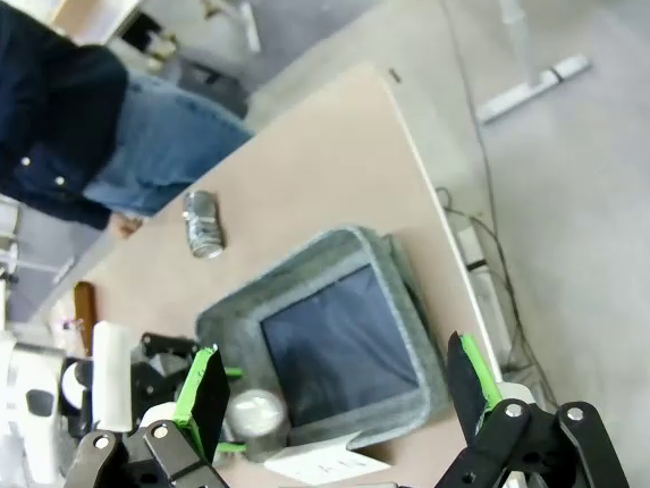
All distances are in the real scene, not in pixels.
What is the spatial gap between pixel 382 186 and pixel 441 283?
136 millimetres

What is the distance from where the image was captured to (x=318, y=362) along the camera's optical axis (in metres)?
0.471

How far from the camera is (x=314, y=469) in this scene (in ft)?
1.369

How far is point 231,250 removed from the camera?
2.134 ft

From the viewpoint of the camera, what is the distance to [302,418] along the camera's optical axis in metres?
0.468

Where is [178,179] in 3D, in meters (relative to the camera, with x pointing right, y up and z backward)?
(-0.316, 0.141, -0.853)

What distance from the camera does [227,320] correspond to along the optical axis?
508mm

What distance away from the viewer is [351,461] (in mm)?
390

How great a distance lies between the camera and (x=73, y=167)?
2.186ft

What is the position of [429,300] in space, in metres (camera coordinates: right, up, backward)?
(0.109, -0.058, -0.421)

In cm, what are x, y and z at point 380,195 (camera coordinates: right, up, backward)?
(6.5, 5.7, -48.1)

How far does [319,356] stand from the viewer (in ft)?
1.549

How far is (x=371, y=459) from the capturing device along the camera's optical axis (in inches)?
15.53
